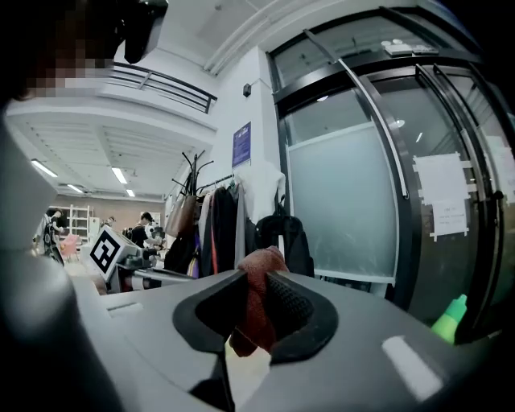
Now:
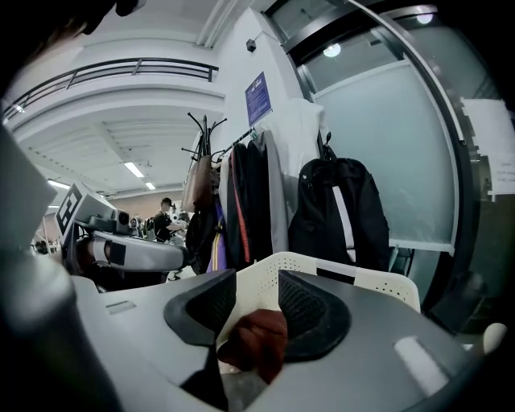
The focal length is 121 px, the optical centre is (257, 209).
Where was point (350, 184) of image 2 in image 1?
[287, 236]
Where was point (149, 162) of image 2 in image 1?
[135, 171]
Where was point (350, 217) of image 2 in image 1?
[285, 258]
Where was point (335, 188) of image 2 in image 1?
[280, 236]
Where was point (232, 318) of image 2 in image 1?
hidden
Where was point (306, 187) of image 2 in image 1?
[257, 236]
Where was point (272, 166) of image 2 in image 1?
[240, 213]
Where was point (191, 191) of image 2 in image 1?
[177, 222]
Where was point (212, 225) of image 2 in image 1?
[190, 251]
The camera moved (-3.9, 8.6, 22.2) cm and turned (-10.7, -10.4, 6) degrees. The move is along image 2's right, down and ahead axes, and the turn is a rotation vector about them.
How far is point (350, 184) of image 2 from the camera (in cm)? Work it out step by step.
Match in image 1: (287, 236)
Lens distortion: too large to triangulate
Depth ≈ 33.8 cm
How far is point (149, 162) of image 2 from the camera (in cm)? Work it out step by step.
Match in image 1: (135, 171)
Lens distortion: too large to triangulate
Depth ≈ 258.9 cm
